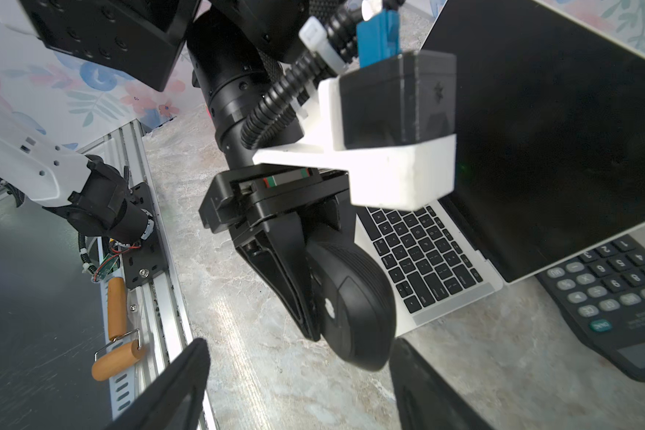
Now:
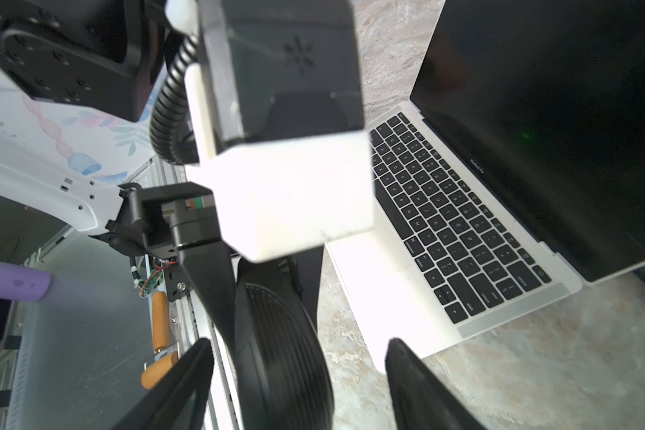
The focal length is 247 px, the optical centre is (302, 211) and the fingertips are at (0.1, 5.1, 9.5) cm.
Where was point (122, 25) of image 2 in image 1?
out of view
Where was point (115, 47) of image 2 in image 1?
[162, 15]
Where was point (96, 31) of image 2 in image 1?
out of view
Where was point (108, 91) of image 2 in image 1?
[144, 57]
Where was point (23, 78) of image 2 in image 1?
[47, 24]
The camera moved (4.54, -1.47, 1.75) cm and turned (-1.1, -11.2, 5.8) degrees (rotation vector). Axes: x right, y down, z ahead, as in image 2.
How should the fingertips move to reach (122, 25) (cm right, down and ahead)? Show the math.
In image 1: out of view, so can't triangulate
Depth ≈ 13.0 cm
Right of the camera ≈ -9.4 cm
Down from the camera ≈ -9.2 cm
Offset = (right, down, depth) − fingertips = (-9.4, -9.2, 13.0) − (0.1, 5.1, 9.5) = (-9.5, -14.3, 3.5) cm
Is that point where the fingertips would close? no
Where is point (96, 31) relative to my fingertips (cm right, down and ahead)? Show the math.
In image 1: out of view, so can't triangulate
Depth ≈ 11.9 cm
Right of the camera ≈ -9.9 cm
Down from the camera ≈ -8.1 cm
Offset = (right, down, depth) − fingertips = (-9.9, -8.1, 11.9) − (0.1, 5.1, 9.5) = (-10.0, -13.2, 2.4) cm
Is that point where the fingertips would close? no
